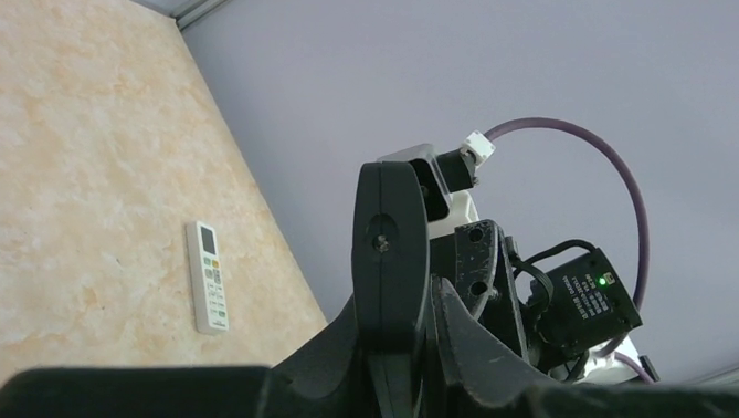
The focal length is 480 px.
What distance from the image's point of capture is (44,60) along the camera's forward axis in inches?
22.23

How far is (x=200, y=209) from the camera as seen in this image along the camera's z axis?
69.4 centimetres

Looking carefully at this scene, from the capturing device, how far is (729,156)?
2.401 feet

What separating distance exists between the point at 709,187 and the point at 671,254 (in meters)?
0.127

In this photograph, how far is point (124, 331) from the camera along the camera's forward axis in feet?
1.592

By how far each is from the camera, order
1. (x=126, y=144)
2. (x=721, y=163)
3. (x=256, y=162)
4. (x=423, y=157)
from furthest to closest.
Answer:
(x=256, y=162) → (x=721, y=163) → (x=126, y=144) → (x=423, y=157)

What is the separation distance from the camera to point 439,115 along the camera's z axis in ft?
2.788

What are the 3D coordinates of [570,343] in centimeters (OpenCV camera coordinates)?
(12.6, 8.4, 28.7)

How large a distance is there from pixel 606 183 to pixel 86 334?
2.494ft

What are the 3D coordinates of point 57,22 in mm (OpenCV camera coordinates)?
(-378, -226, 614)

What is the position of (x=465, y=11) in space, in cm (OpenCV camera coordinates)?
(16.7, -34.0, 82.2)

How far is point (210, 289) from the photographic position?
1.976 feet

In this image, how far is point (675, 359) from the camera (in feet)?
2.567

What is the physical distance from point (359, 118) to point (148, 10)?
389 mm

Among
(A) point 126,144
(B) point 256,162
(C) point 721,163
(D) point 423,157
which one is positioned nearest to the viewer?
(D) point 423,157

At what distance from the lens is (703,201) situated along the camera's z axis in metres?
0.748

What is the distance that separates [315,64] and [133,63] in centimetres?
30.7

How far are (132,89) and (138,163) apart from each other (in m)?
0.129

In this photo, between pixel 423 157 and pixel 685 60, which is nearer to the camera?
pixel 423 157

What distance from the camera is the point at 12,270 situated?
16.41 inches

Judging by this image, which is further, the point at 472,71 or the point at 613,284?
the point at 472,71

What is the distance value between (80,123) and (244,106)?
39.7cm

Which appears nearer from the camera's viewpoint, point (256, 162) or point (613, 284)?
point (613, 284)
